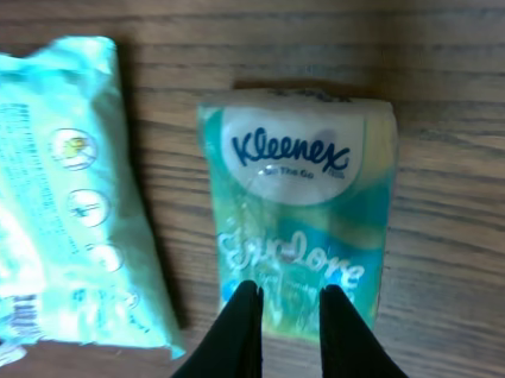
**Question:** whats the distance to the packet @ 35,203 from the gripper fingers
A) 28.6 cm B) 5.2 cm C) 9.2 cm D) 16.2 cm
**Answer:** C

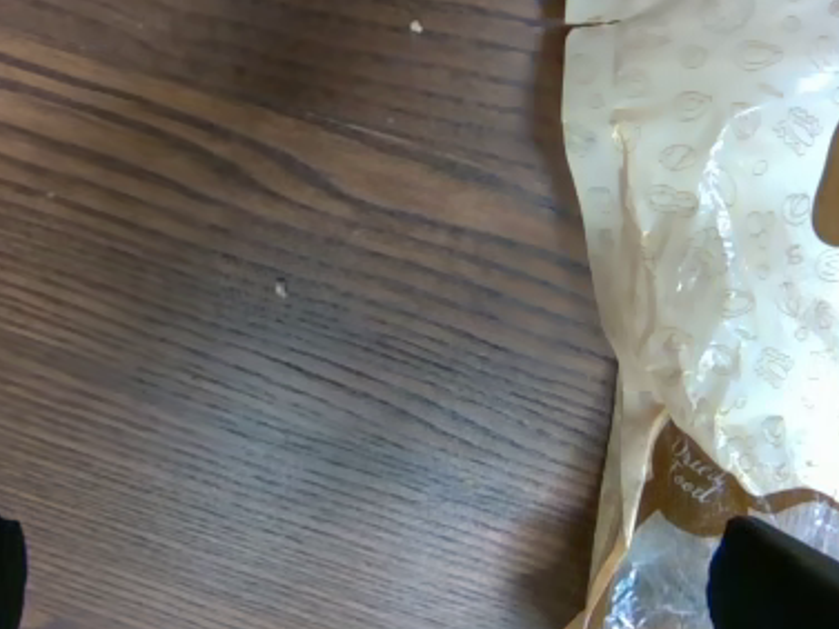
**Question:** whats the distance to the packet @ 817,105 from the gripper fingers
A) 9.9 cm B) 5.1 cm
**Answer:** A

